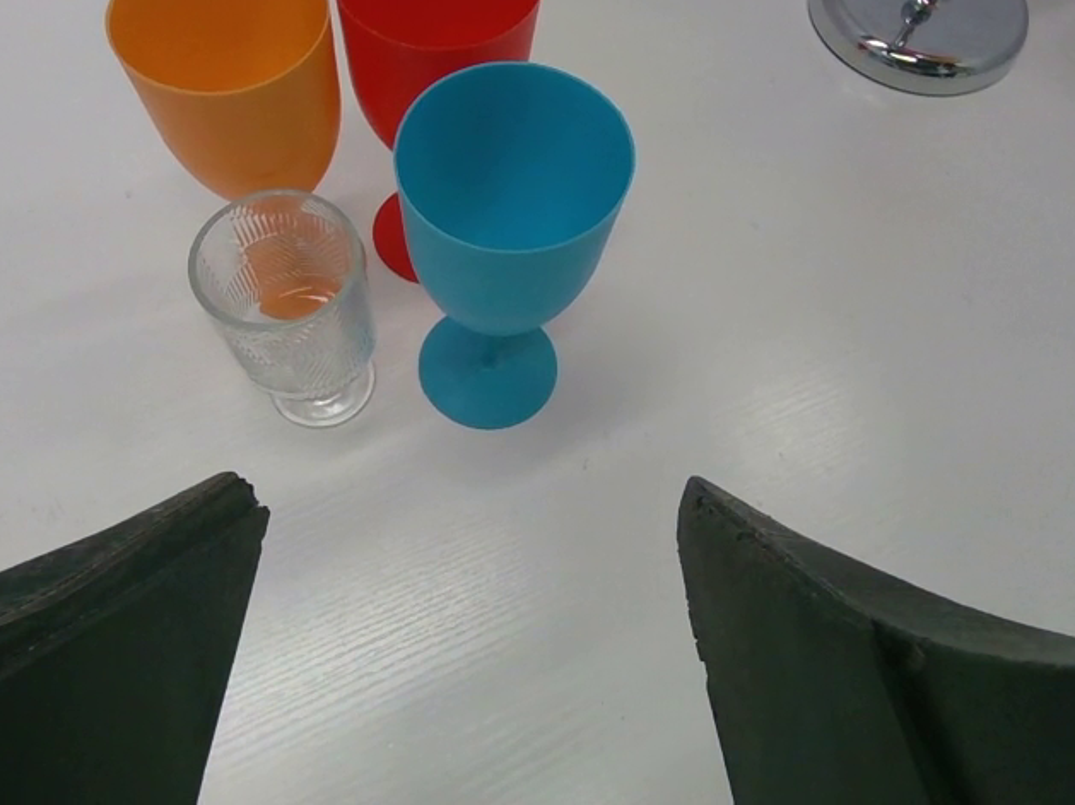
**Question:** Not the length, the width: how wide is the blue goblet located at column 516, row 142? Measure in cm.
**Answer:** 7.2 centimeters

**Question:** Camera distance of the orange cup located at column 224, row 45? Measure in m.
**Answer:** 0.311 meters

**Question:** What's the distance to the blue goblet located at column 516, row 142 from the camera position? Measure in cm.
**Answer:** 29.3 centimeters

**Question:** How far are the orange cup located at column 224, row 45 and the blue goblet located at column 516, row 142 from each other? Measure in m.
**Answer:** 0.133 meters

